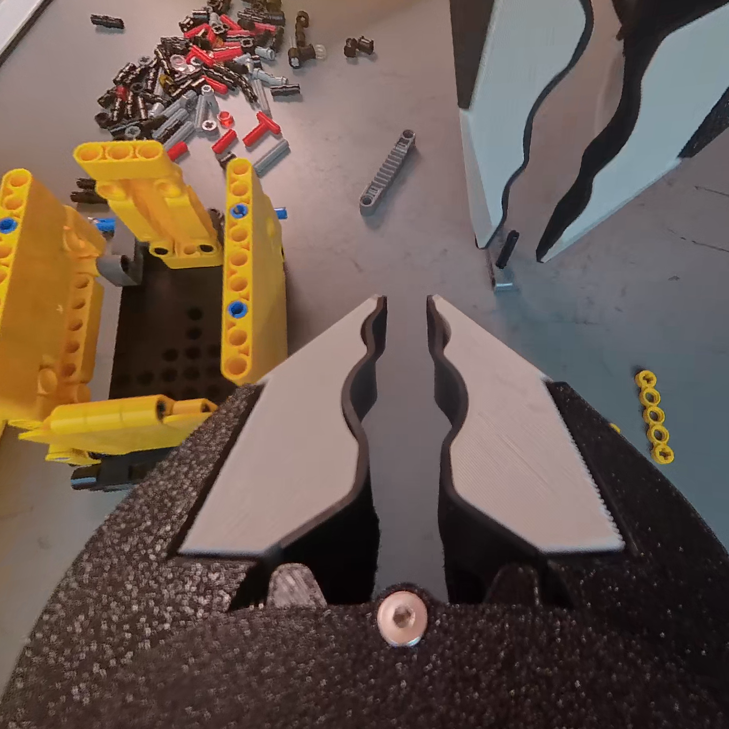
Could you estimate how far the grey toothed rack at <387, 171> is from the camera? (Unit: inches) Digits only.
8.5
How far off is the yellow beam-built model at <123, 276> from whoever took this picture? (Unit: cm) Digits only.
16.9
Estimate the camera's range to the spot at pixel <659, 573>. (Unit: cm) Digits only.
5.8
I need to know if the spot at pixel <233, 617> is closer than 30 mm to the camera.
no
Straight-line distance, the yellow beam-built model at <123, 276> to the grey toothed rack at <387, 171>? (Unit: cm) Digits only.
12.8
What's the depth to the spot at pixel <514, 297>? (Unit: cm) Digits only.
19.6
